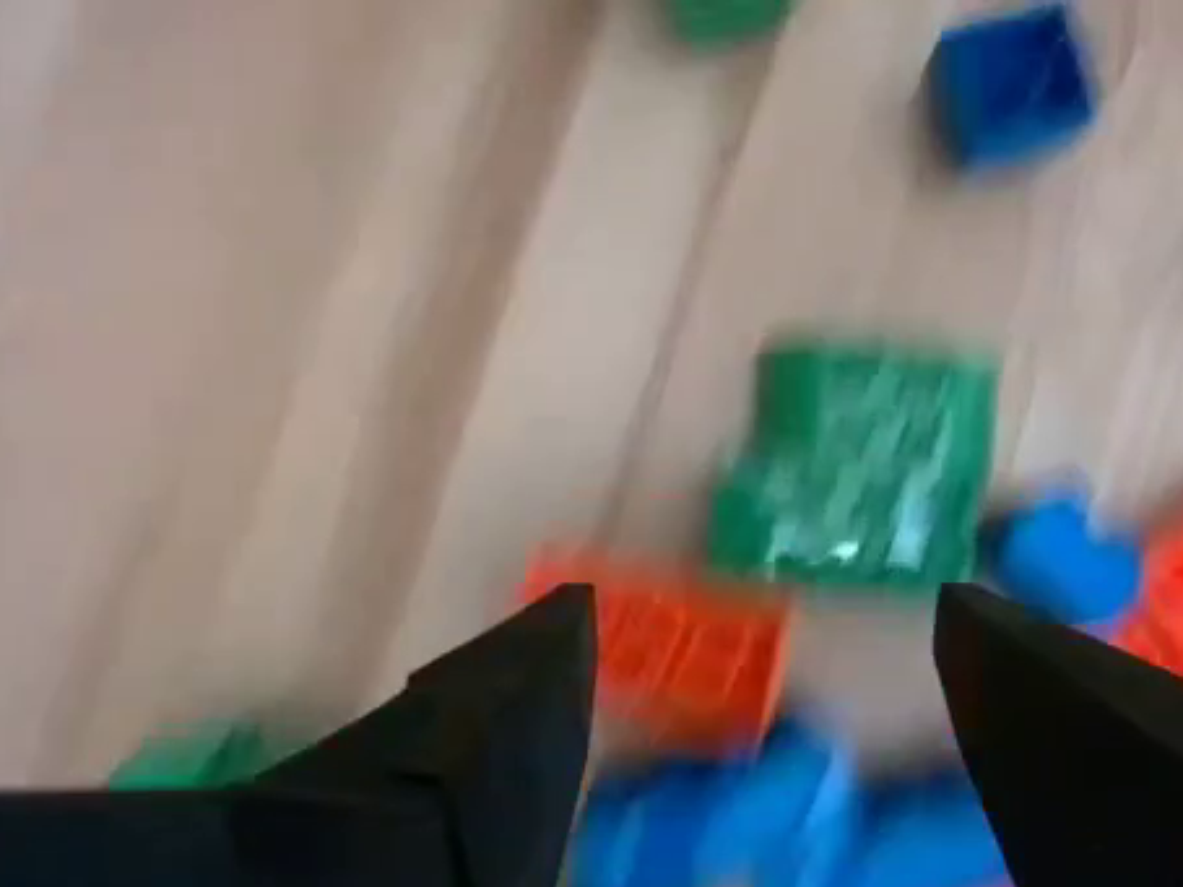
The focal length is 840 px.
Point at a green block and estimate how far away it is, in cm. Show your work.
Pixel: (859, 469)
Endpoints: (739, 453), (987, 481)
Size in pixels = sqrt((987 - 739)^2 + (481 - 453)^2) = 250 px
True size ≈ 6.0 cm
Distance = focal length * true size / size in pixels = 840 * 6.0 / 250 = 20.2 cm
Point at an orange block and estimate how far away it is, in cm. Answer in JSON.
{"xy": [651, 651], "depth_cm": 18.9}
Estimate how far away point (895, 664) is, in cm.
21.2
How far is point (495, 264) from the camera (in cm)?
21.8
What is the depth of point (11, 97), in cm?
21.8
